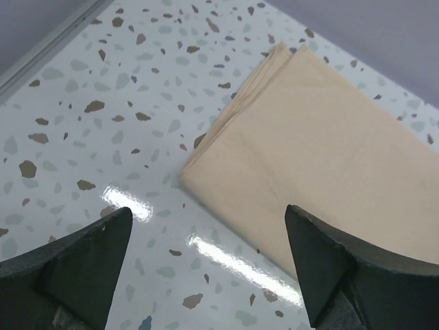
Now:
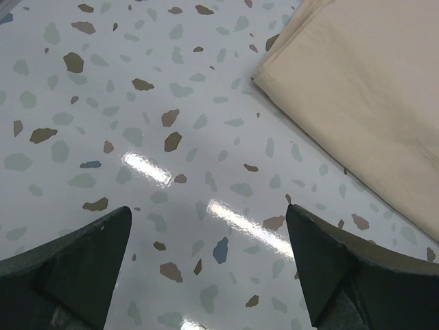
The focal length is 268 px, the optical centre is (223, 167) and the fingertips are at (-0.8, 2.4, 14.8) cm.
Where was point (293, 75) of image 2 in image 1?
[210, 176]
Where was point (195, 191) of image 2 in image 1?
[126, 276]
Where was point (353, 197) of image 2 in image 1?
[264, 273]
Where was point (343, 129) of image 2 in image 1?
[255, 216]
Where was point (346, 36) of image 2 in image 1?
[255, 140]
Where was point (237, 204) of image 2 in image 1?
[161, 285]
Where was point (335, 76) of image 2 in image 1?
[246, 173]
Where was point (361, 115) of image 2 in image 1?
[270, 204]
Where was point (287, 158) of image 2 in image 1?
[207, 242]
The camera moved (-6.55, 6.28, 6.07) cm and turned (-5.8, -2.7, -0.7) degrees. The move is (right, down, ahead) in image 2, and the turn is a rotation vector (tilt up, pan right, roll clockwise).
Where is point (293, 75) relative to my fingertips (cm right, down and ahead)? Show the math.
Match in image 1: (210, 176)
Lens distortion: small
Corrected for the turn = (210, 176) rotated by (5.8, 2.7, 0.7) degrees = (223, 149)
Parallax in y = 149 - 75 = 74 px
Pixels from centre = 149 - 167 = -18 px
Depth = (focal length · move down - pixels from centre · move ahead) / parallax = (268 · 6.28 - (-18) · 6.07) / 74 = (1683.04 - (-109.26)) / 74 = 1792.3 / 74 = 24.2 cm
Right of the camera = (x - centre x) · depth / focal length = (293 - 223) · 24.2 / 268 = 6.3 cm
Down from the camera = (y - centre y) · depth / focal length = (75 - 167) · 24.2 / 268 = -8.3 cm
Offset = (right, down, depth) - fingertips = (6.3, -8.3, 24.2) - (-0.8, 2.4, 14.8) = (7.1, -10.7, 9.4) cm
Between the fingers? no
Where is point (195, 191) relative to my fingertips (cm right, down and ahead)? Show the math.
Match in image 1: (126, 276)
Lens distortion: small
Corrected for the turn = (126, 276) rotated by (5.8, 2.7, 0.7) degrees = (142, 243)
Parallax in x = 142 - 195 = -53 px
Pixels from centre = 142 - 223 = -81 px
Depth = (focal length · move right - pixels from centre · move ahead) / parallax = (268 · (-6.55) - (-81) · 6.07) / (-53) = (-1755.4 - (-491.67)) / (-53) = -1263.73 / (-53) = 23.8 cm
Right of the camera = (x - centre x) · depth / focal length = (195 - 223) · 23.8 / 268 = -2.5 cm
Down from the camera = (y - centre y) · depth / focal length = (191 - 167) · 23.8 / 268 = 2.1 cm
Offset = (right, down, depth) - fingertips = (-2.5, 2.1, 23.8) - (-0.8, 2.4, 14.8) = (-1.7, -0.3, 9.0) cm
Between the fingers? no
